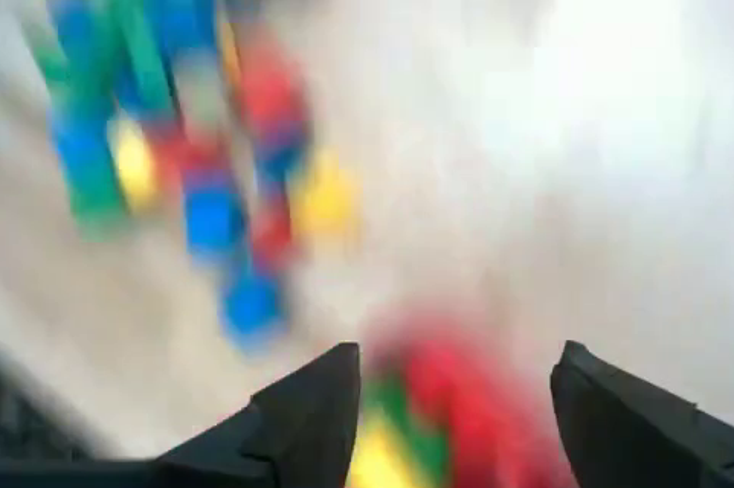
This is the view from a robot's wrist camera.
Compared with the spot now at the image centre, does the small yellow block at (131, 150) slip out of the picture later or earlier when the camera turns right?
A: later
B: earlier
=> B
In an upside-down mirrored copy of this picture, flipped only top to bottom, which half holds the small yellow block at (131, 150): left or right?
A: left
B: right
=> A
